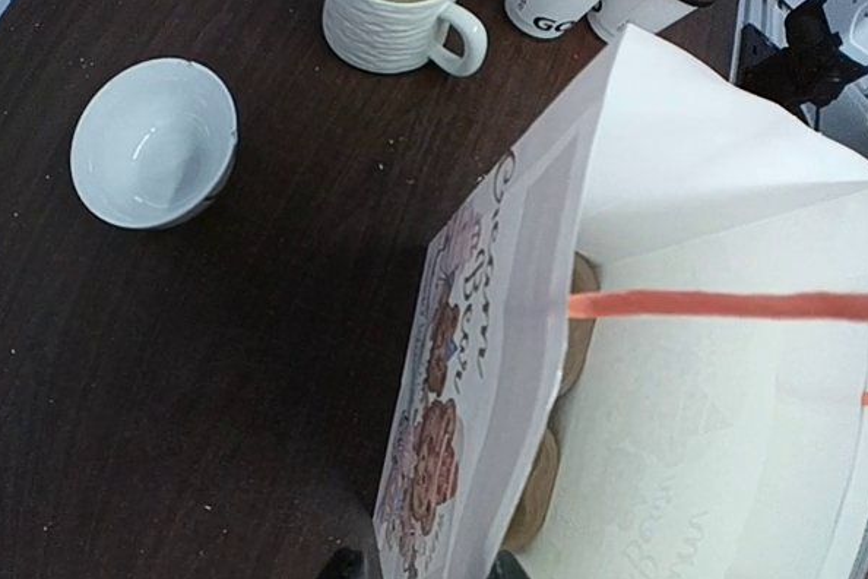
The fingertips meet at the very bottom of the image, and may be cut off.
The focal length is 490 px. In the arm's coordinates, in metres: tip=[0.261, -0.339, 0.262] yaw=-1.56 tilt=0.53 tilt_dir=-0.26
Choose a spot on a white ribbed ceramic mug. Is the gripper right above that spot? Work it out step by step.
White ribbed ceramic mug: at (392, 9)
Where the gripper would land: (368, 421)
Gap right in the picture: about 0.004 m
Gap up in the picture: about 0.266 m
Picture right, in the arm's axes = (cos(yaw), sin(yaw)) = (cos(-1.56), sin(-1.56)) = (0.011, -1.000)
Picture up, in the arm's axes = (-sin(yaw), cos(yaw)) = (1.000, 0.011)
Move = gap right * picture right + gap up * picture up = 0.004 * (0.011, -1.000) + 0.266 * (1.000, 0.011) = (0.266, -0.001) m
New position = tip + move = (0.261, -0.339) + (0.266, -0.001) = (0.527, -0.340) m
Distance to move = sqrt(0.266^2 + (-0.001)^2) = 0.266 m
Lined up (within 0.02 m)? 0.266 >= 0.02, so no
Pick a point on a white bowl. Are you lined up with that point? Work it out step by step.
White bowl: at (154, 142)
Where the gripper would land: (368, 421)
Gap right in the picture: about -0.163 m
Gap up in the picture: about 0.196 m
Picture right, in the arm's axes = (cos(yaw), sin(yaw)) = (cos(-1.56), sin(-1.56)) = (0.011, -1.000)
Picture up, in the arm's axes = (-sin(yaw), cos(yaw)) = (1.000, 0.011)
Move = gap right * picture right + gap up * picture up = -0.163 * (0.011, -1.000) + 0.196 * (1.000, 0.011) = (0.194, 0.165) m
New position = tip + move = (0.261, -0.339) + (0.194, 0.165) = (0.455, -0.174) m
Distance to move = sqrt(0.194^2 + 0.165^2) = 0.255 m
Lined up (within 0.02 m)? 0.255 >= 0.02, so no
